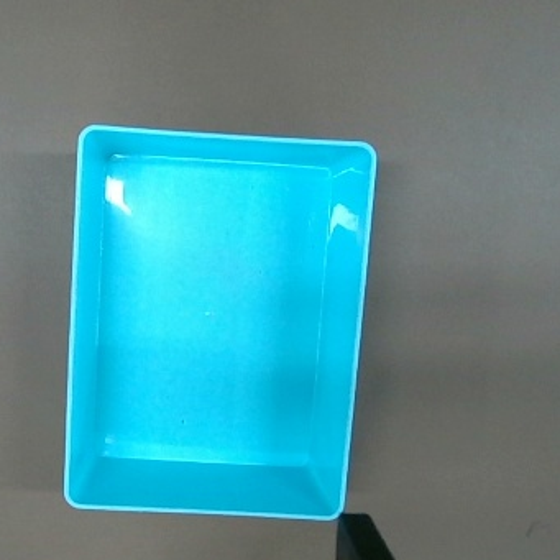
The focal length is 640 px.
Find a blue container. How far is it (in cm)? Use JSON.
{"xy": [222, 245], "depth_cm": 62.1}
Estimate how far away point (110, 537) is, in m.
0.655
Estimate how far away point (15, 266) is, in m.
0.620
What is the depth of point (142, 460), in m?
0.641
